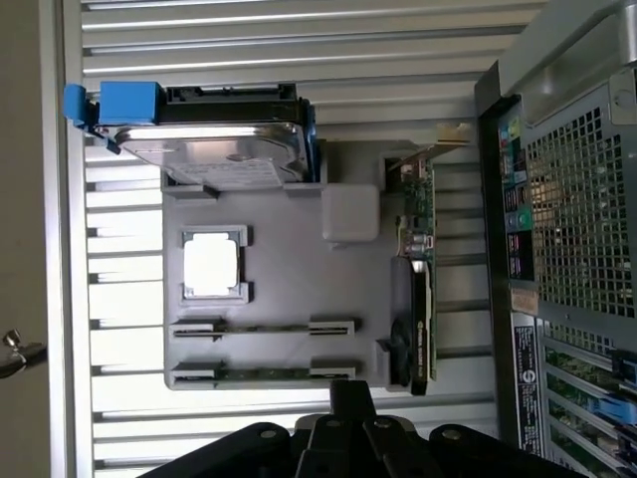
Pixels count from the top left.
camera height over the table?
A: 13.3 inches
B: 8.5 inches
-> A
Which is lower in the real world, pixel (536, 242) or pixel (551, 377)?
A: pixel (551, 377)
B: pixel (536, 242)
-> A
